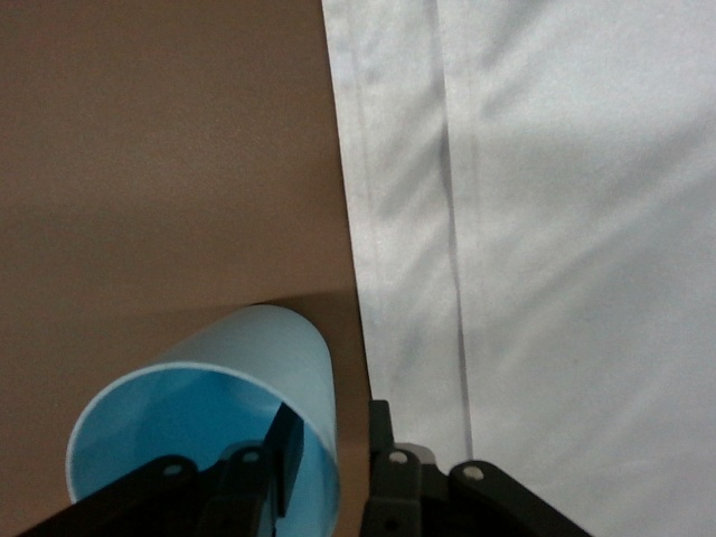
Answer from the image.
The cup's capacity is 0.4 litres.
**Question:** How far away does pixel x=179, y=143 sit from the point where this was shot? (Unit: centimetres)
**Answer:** Relative to the camera, pixel x=179, y=143 sits at a depth of 18 centimetres.

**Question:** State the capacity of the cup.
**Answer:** 0.4 litres

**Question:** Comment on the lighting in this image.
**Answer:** Dim and uneven, with soft shadows

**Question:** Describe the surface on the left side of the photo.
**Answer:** It is a plain, smooth brown surface.

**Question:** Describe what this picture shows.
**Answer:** A black two-fingered gripper has one finger inside a light blue cup lying on a brown surface, with a white cloth to the right.

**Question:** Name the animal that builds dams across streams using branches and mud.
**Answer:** The beaver builds dams from branches and mud.

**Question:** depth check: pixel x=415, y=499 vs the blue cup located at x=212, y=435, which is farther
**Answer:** Between pixel x=415, y=499 and the blue cup located at x=212, y=435, the object deeper in the scene is the blue cup located at x=212, y=435.

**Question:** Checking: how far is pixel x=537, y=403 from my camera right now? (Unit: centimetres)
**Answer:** From where the picture was taken, pixel x=537, y=403 is about 20 centimetres away.

